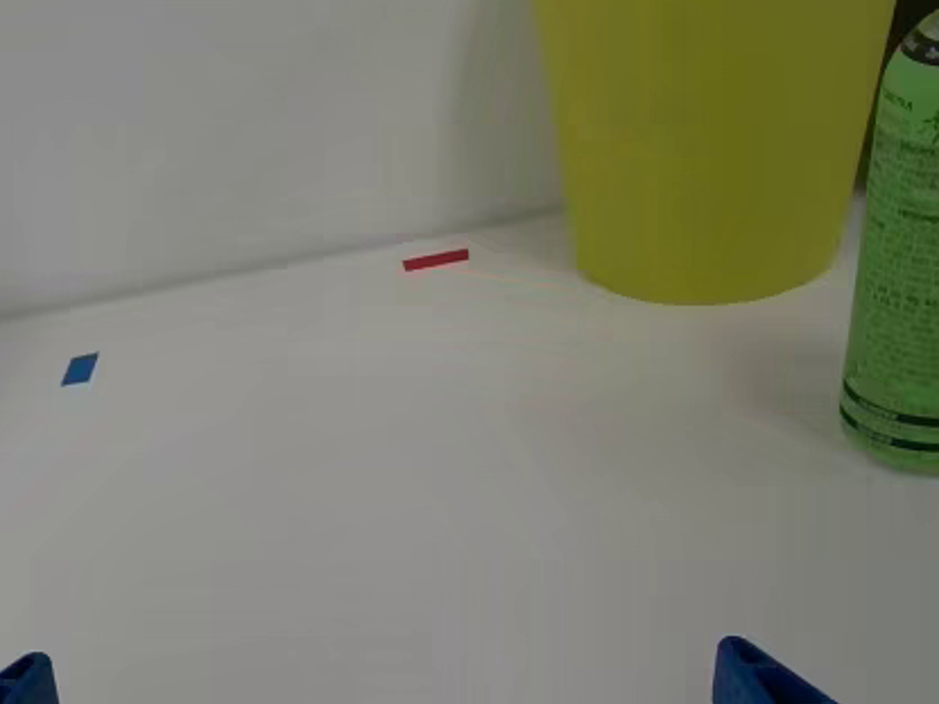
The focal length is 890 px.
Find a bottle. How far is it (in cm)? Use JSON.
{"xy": [899, 256], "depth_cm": 32.1}
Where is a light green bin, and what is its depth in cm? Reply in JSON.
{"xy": [725, 64], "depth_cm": 41.7}
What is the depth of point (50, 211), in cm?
61.2
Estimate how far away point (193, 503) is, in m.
0.42
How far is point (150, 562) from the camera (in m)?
0.39
